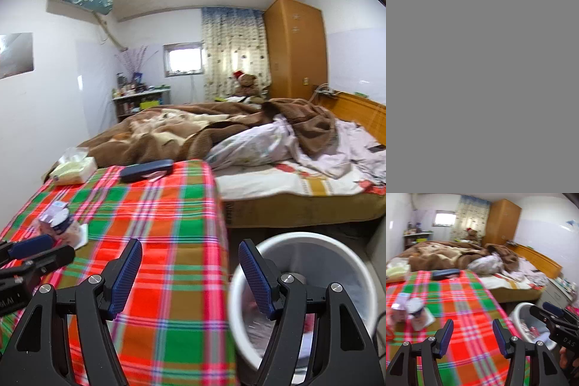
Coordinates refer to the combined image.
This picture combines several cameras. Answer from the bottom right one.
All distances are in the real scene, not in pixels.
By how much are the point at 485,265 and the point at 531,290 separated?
1.940 ft

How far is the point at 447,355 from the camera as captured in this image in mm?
145

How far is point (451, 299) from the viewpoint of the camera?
0.959 ft

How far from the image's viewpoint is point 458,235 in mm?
2185

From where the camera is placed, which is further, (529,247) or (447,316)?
(529,247)

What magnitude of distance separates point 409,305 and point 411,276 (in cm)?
27.0

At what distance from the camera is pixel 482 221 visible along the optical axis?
2124mm

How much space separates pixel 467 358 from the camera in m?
0.154

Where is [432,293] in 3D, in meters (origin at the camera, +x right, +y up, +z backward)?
(-0.175, -0.013, -0.289)

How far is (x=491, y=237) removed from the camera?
2033mm

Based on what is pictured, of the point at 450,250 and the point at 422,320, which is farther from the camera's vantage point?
the point at 450,250

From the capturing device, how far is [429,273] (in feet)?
1.266

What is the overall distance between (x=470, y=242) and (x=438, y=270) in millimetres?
2037

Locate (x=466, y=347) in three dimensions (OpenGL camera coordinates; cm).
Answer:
(-3.3, -13.3, -17.5)

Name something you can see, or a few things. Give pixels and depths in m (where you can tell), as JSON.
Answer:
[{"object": "plaid tablecloth", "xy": [460, 297], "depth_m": 0.316}, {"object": "dark blue case", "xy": [445, 274], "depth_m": 0.379}, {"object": "tissue pack", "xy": [396, 273]}, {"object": "crumpled wrapper", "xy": [388, 328]}, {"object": "white cup", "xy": [415, 307], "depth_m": 0.157}, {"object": "bin", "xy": [522, 308], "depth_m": 0.380}]

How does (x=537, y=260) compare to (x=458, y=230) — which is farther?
(x=458, y=230)

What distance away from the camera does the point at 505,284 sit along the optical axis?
0.773 meters

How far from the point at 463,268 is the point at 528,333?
21.82 inches
